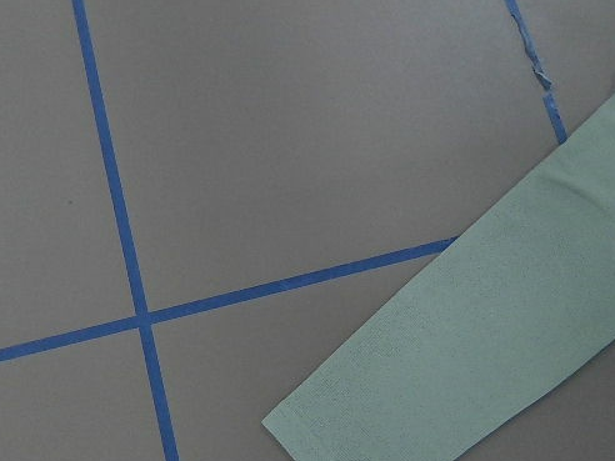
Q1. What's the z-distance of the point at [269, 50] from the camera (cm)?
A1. 54.1 cm.

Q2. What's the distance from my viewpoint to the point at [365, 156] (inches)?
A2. It's about 20.5 in away.

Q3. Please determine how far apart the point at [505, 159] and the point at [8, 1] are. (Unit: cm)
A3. About 47.2 cm.

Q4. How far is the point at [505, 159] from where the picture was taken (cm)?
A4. Roughly 53.0 cm from the viewpoint.

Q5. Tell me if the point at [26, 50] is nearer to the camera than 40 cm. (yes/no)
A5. no

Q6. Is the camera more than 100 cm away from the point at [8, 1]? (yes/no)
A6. no

